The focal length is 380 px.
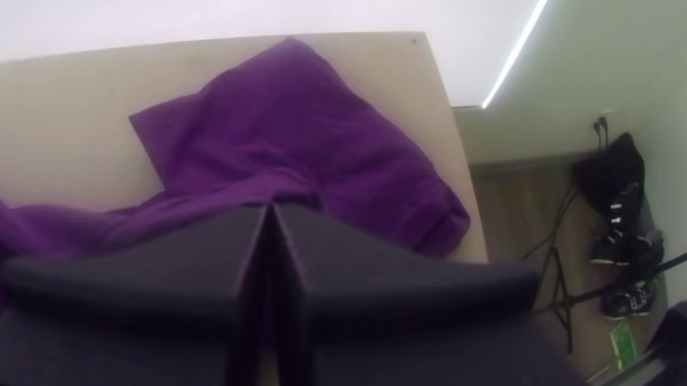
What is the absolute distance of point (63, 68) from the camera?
0.415 meters

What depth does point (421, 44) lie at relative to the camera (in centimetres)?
48.6

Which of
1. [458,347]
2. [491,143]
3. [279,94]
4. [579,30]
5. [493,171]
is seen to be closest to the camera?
[458,347]

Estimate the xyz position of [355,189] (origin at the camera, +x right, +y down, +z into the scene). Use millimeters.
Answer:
(11, -3, 348)

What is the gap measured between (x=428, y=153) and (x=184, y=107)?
0.882ft

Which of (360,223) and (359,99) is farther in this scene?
(359,99)

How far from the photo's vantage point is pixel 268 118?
37.1 centimetres

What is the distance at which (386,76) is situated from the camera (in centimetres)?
45.7

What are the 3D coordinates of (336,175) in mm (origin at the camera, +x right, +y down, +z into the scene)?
(-7, -16, 354)

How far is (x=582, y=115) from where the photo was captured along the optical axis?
104.8 cm

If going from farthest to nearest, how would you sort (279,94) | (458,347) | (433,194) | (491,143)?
(491,143)
(279,94)
(433,194)
(458,347)

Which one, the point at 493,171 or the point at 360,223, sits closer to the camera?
the point at 360,223

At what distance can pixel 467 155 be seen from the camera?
120.9cm

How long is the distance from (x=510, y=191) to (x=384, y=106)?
1078mm

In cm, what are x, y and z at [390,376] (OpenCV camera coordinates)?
(0.6, 2.0, 3.9)

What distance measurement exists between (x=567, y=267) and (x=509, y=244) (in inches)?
10.98

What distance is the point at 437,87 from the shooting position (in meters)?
0.457

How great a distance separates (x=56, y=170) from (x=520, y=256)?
1.346 m

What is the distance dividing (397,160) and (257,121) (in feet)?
0.471

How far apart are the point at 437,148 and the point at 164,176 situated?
0.952ft

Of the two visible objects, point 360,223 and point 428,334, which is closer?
point 428,334

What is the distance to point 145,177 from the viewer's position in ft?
1.233

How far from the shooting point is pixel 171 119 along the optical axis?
356mm
